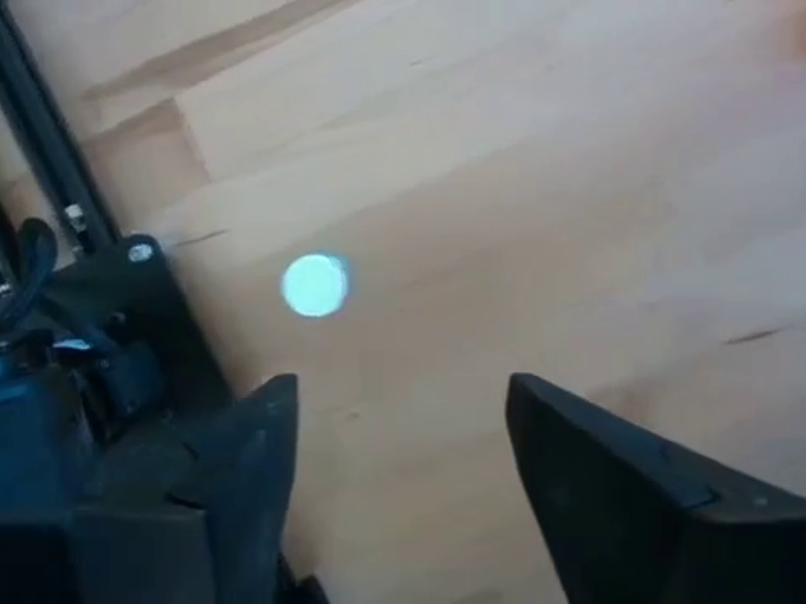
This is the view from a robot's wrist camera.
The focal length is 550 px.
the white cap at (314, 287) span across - 3.0 centimetres
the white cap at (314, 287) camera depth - 23.5 centimetres
